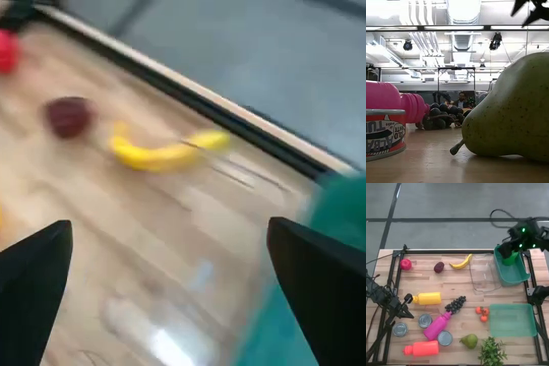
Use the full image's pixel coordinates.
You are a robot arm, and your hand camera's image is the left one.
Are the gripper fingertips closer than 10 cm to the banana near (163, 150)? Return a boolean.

false

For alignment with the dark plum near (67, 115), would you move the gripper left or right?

left

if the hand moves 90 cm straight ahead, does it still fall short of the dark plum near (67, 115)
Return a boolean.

false

